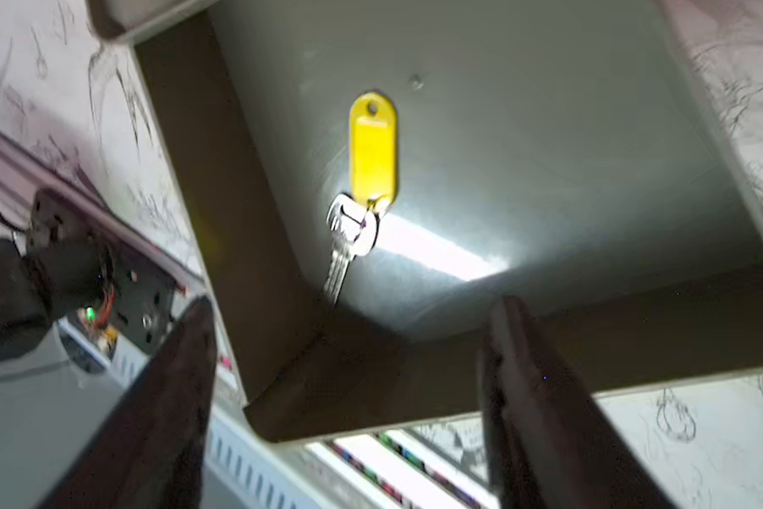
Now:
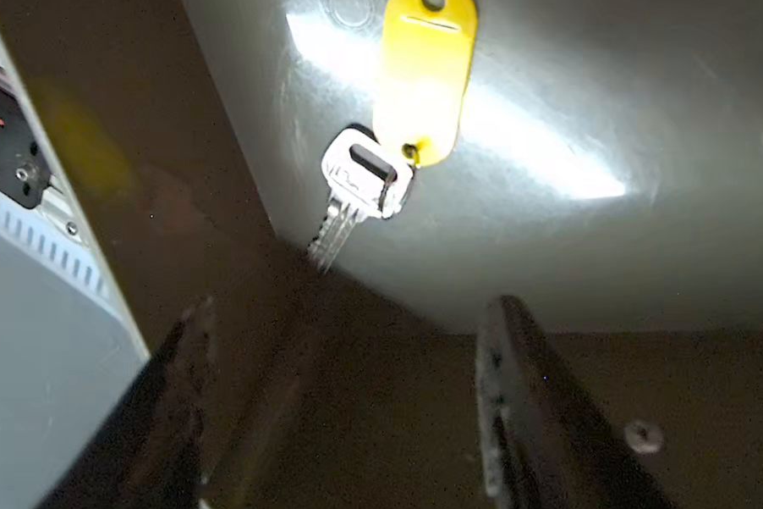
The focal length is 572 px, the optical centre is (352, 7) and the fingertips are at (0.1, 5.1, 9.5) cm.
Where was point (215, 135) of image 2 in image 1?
[266, 209]
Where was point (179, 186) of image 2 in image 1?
[249, 251]
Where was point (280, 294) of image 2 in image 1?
[309, 322]
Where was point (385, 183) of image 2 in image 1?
[361, 227]
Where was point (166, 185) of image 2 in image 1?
[241, 252]
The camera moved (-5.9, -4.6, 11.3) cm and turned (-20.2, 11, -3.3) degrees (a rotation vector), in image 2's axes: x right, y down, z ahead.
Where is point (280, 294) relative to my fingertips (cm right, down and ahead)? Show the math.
Same point in image 1: (309, 322)
Lens distortion: small
Without the rotation = (309, 322) rotated by (20.2, -11, 3.3) degrees = (195, 94)
Parallax in y = 94 - 294 = -200 px
Pixels from centre = 94 - 7 = 87 px
Depth = (focal length * move down - pixels from centre * move ahead) / parallax = (572 * (-4.6) - 87 * 11.3) / (-200) = (-2631.2 - 983.1) / (-200) = -3614.3 / (-200) = 18.1 cm
Right of the camera ~ -2.3 cm
Down from the camera ~ 8.5 cm
From the fingertips = (right, down, depth) - fingertips = (-2.3, 8.5, 18.1) - (0.1, 5.1, 9.5) = (-2.4, 3.4, 8.6) cm
Between the fingers? no
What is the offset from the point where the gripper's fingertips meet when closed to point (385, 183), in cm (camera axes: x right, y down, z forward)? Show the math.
Same point in image 1: (361, 227)
Lens distortion: small
Without the rotation = (361, 227) rotated by (20.2, -11, 3.3) degrees = (246, 14)
Parallax in y = 14 - 183 = -169 px
Pixels from centre = 14 - 7 = 7 px
Depth = (focal length * move down - pixels from centre * move ahead) / parallax = (572 * (-4.6) - 7 * 11.3) / (-169) = (-2631.2 - 79.1) / (-169) = -2710.3 / (-169) = 16.0 cm
Right of the camera ~ 0.9 cm
Down from the camera ~ 4.6 cm
From the fingertips = (right, down, depth) - fingertips = (0.9, 4.6, 16.0) - (0.1, 5.1, 9.5) = (0.8, -0.5, 6.5) cm
Between the fingers? no
